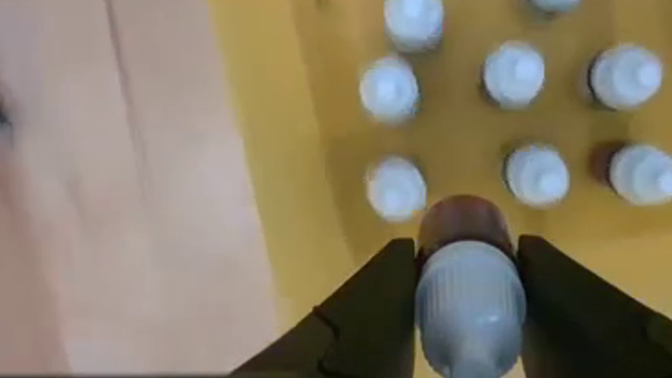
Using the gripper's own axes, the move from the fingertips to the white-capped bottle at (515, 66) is 18 millimetres to the right, 24 millimetres up and 73 millimetres forward.
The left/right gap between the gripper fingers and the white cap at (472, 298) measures 2 millimetres to the left.
